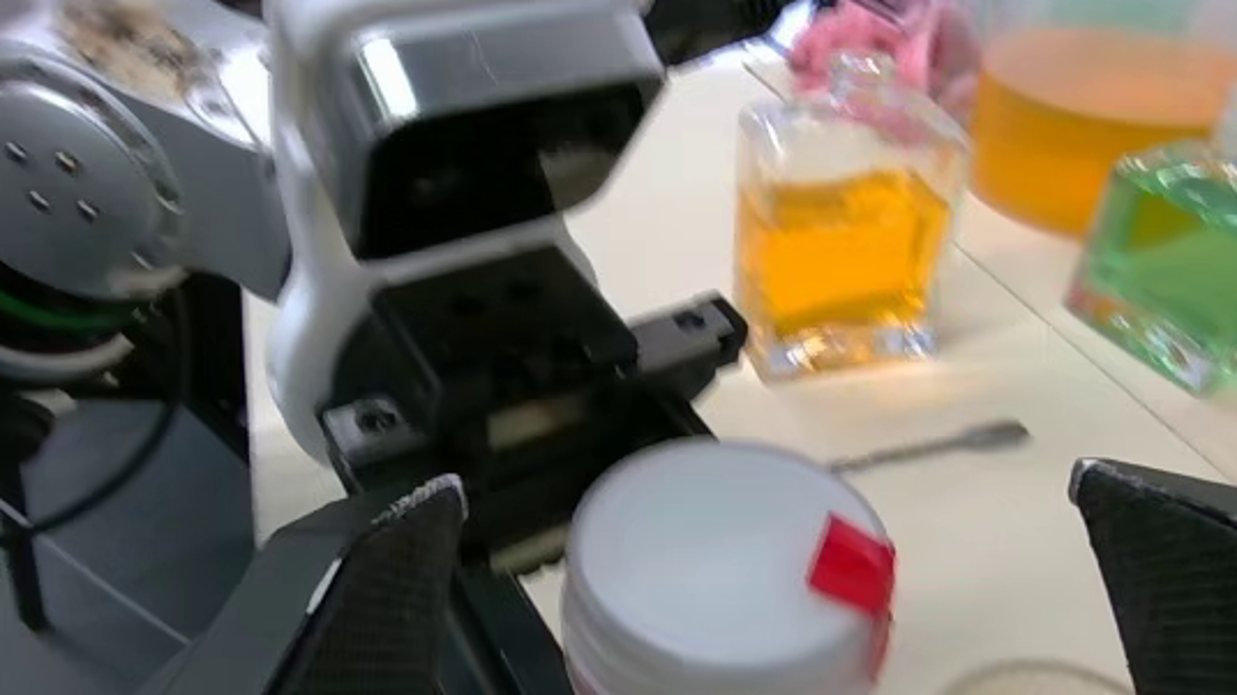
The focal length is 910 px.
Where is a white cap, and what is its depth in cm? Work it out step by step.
Location: (716, 668)
Opposite edges: (564, 604), (868, 617)
Size in the image = √((868 − 564)² + (617 − 604)²) = 304 px
Actual size ≈ 3.5 cm
Depth = focal length × actual size ÷ size in the image = 910 × 3.5 ÷ 304 = 10.5 cm
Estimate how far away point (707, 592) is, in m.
0.104
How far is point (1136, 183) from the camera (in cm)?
42.8
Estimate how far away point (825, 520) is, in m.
0.112
